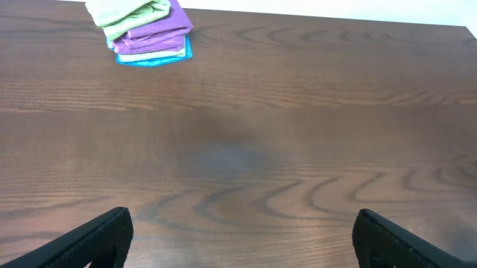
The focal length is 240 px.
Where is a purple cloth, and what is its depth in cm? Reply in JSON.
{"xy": [143, 38], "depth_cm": 50.5}
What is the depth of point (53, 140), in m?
0.451
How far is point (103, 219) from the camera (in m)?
0.080
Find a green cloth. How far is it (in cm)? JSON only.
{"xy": [120, 15], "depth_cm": 46.5}
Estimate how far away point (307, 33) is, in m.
0.714
